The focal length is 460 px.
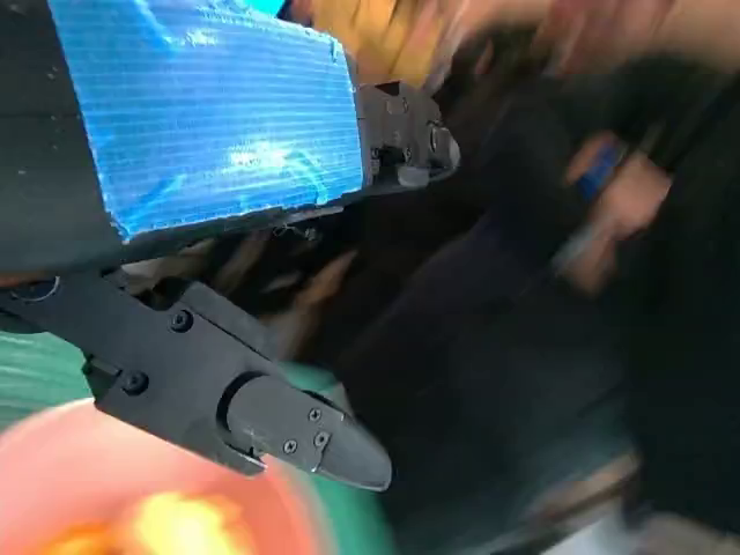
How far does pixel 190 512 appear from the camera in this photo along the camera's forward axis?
31.2 cm

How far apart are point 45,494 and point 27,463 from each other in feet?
0.122

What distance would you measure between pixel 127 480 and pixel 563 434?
38.1cm

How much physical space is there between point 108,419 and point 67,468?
3.5 cm

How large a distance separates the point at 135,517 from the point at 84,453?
65 mm

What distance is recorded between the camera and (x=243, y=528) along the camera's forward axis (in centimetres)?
30.9

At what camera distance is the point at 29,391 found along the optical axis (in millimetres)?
338

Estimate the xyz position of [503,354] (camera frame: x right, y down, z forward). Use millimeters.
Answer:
(148, 81, 495)

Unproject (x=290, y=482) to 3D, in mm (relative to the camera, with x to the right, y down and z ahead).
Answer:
(-53, 139, 310)

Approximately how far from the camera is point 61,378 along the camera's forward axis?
36.2cm

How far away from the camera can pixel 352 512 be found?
449mm

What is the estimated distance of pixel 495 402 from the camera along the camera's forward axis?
1.590ft

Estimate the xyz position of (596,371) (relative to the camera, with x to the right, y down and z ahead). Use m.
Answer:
(0.218, 0.088, 0.432)

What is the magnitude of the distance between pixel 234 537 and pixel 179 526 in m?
0.037

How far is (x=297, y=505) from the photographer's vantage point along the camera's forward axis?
0.999ft

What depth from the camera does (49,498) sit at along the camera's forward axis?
26.3 cm

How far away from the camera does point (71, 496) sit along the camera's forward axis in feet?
0.905
